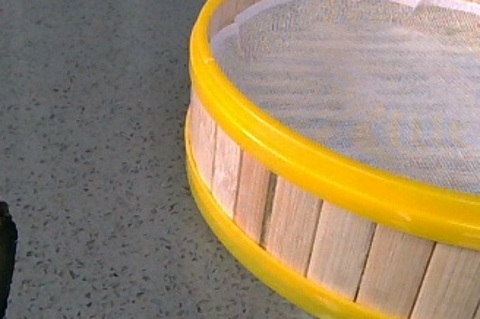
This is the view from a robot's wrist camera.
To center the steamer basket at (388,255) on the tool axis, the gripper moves 2.0 inches to the right and 2.5 inches down.
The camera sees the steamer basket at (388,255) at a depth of 7.2 inches.
